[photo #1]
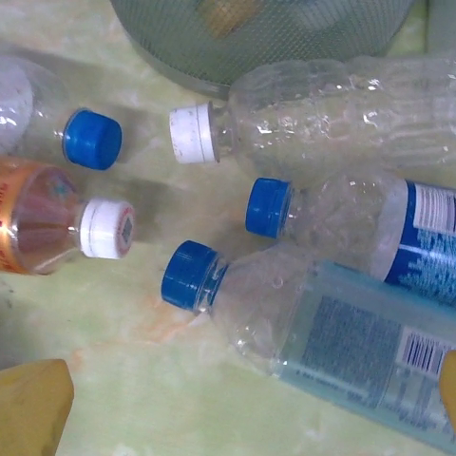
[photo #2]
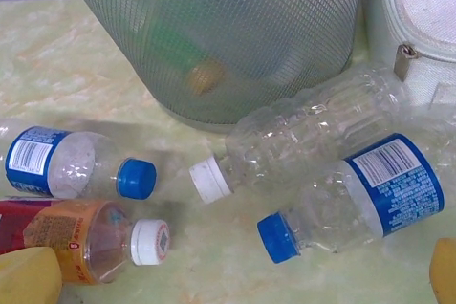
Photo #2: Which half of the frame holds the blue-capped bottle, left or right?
Right.
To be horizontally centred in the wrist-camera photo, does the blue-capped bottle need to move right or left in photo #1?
Left.
